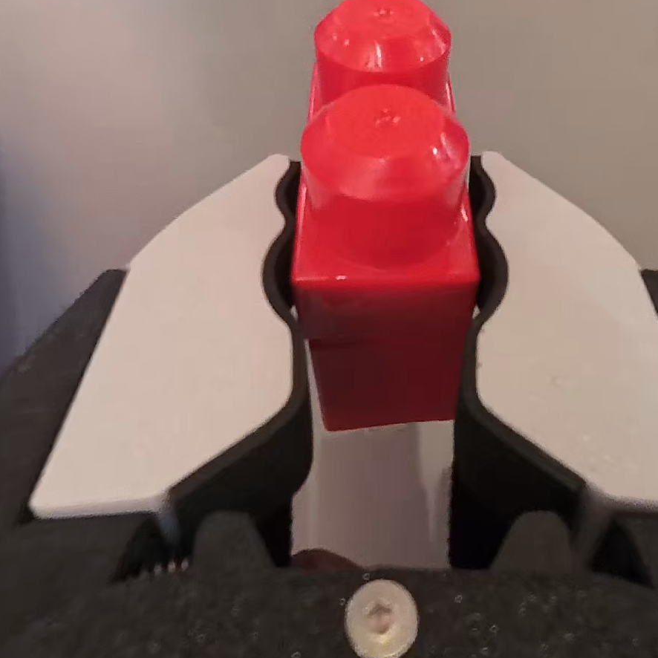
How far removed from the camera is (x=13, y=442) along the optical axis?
0.248 ft

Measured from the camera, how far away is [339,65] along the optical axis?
0.103 meters

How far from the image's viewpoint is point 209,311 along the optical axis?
0.291 feet

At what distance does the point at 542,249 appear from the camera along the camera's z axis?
0.305ft

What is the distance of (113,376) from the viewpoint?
0.266ft

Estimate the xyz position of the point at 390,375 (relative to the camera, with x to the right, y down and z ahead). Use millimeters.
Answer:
(13, 7, 117)

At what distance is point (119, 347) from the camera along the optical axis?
8.5 cm

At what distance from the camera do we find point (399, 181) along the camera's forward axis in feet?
0.275

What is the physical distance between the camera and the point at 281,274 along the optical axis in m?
0.100

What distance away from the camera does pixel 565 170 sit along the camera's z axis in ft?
0.809
